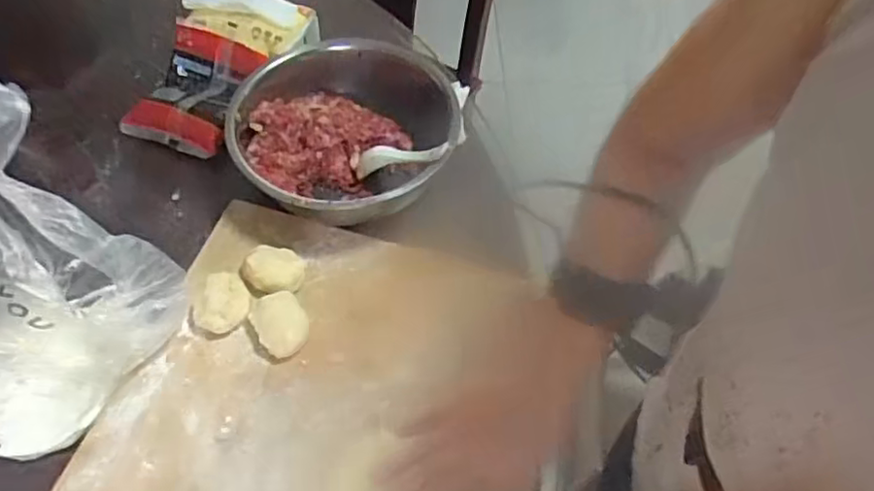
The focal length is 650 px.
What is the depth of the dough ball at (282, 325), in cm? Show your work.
Endpoints: (265, 295), (292, 356)
Real size ~ 5.8 cm
Apparent size = sqrt((292 - 265)**2 + (356 - 295)**2) = 67 px
Distance = focal length * real size / apparent size = 650 * 5.8 / 67 = 56.3 cm
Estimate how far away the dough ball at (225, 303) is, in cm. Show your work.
Endpoints: (221, 271), (221, 334)
Real size ~ 5.5 cm
Apparent size = 334 - 271 = 63 px
Distance = focal length * real size / apparent size = 650 * 5.5 / 63 = 56.7 cm
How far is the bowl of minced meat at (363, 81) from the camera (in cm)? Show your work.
Endpoints: (224, 134), (465, 134)
Real size ~ 25.0 cm
Apparent size = 465 - 224 = 241 px
Distance = focal length * real size / apparent size = 650 * 25.0 / 241 = 67.4 cm
